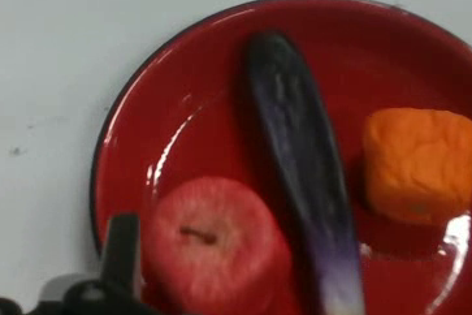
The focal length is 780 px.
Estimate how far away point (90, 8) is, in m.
0.539
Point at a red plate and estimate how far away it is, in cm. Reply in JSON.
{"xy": [180, 124], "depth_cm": 47.8}
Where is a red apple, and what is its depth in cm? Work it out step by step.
Location: (215, 245)
Edges: (150, 216), (281, 282)
Span in pixels = √((281 - 150)² + (282 - 216)²) = 147 px
True span ≈ 7.1 cm
Distance from the camera = focal length × true span / span in pixels = 780 × 7.1 / 147 = 37.7 cm
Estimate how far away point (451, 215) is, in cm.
40.3
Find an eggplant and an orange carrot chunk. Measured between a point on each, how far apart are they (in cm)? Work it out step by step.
Eggplant: pixel (293, 115), depth ≈ 44.4 cm
Orange carrot chunk: pixel (420, 152), depth ≈ 39.7 cm
Offset in the image plane ≈ 6.0 cm
Depth offset = 44.4 - 39.7 = 4.7 cm
Straight-line distance = √(offset in the image plane² + depth offset²) = √(6.0² + 4.7²) = 7.6 cm
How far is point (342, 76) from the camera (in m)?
0.486
